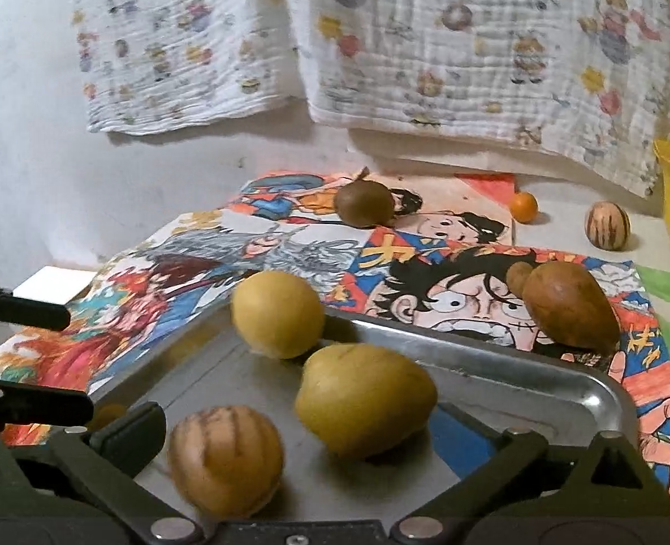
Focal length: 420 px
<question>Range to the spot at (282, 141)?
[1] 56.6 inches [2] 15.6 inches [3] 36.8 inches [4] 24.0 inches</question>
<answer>[4] 24.0 inches</answer>
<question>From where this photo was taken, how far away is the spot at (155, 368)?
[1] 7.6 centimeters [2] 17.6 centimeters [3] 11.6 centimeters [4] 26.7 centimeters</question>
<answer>[4] 26.7 centimeters</answer>
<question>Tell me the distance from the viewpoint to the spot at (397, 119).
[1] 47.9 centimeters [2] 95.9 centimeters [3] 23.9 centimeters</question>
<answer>[1] 47.9 centimeters</answer>
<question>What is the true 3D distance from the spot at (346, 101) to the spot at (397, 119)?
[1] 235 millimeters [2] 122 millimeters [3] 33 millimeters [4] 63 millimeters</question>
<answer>[4] 63 millimeters</answer>
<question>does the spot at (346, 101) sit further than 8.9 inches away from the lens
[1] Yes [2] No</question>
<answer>[1] Yes</answer>
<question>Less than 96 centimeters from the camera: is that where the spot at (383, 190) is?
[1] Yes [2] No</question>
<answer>[1] Yes</answer>
